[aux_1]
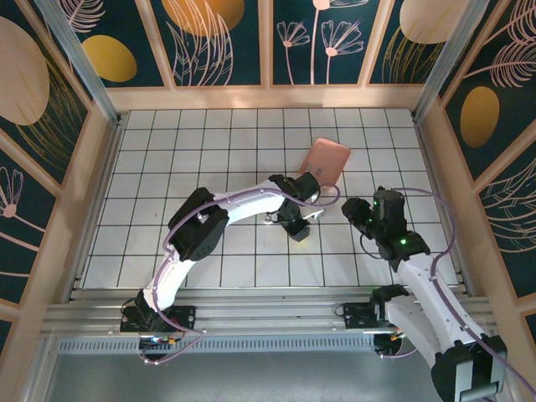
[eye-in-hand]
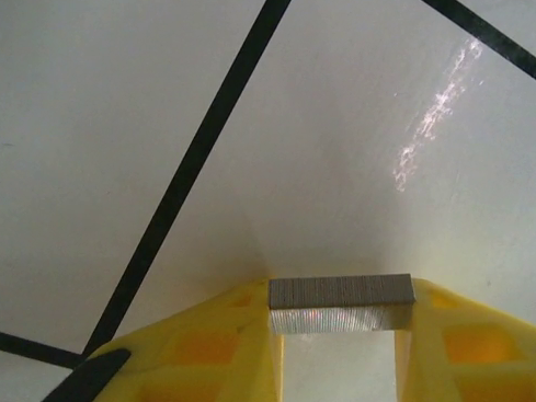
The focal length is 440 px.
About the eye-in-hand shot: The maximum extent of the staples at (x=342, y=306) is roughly 1.1 inches.
